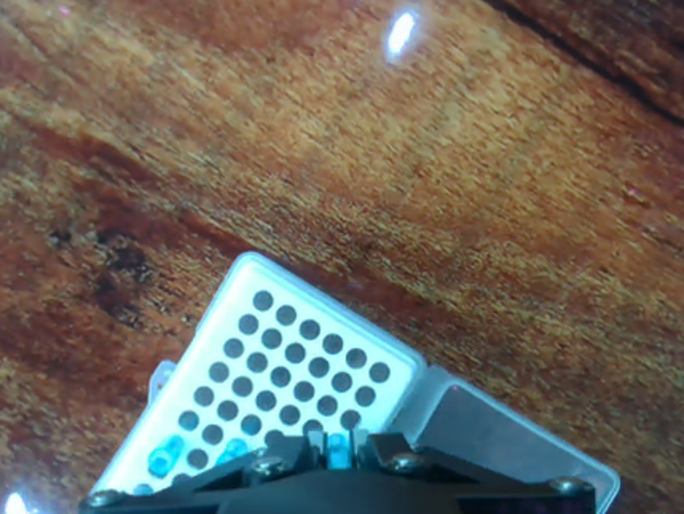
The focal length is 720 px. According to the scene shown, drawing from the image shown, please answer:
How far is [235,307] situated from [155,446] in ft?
0.199

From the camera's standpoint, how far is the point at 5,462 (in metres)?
0.330

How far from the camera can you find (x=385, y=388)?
0.905 ft

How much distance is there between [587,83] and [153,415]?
0.239 meters

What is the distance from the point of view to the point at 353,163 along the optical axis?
33.1cm

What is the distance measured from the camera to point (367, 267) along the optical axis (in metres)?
0.331

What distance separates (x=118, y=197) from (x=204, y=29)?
8.6 cm

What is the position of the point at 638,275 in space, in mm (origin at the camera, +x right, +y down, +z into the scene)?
(137, 8, 332)

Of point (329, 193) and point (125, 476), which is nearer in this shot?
point (125, 476)

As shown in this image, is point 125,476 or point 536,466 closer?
point 125,476

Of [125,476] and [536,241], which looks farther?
[536,241]

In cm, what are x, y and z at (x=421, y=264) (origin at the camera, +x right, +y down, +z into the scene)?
(3.7, 0.3, 33.1)

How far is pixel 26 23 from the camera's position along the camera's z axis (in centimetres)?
32.9

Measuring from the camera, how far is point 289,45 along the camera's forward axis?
0.330 m

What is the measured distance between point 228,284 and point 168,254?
64 millimetres

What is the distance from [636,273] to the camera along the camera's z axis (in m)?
0.332

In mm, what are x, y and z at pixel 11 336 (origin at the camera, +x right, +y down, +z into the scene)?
(-149, 36, 329)

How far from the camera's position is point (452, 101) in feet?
1.086

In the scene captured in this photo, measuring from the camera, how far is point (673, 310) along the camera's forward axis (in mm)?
332

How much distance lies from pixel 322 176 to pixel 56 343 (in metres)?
0.142

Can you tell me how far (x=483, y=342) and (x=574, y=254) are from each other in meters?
0.058
